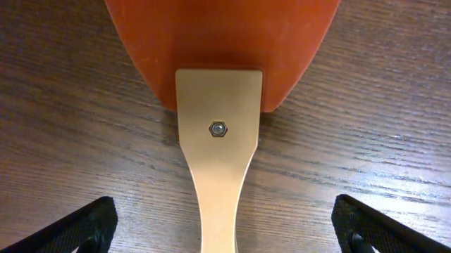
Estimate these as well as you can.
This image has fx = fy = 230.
Robot, how far up or down in your own frame do you need to shift to line up with the scraper at column 219, row 161 in m?
Up: 0.014 m.
What lateral offset do the fingertips have to make up to be aligned with the scraper at column 219, row 161 in m?
Left: 0.002 m.
How deep is the scraper at column 219, row 161 relative to the fingertips, in the gripper's pointing direction in m?
0.013 m.
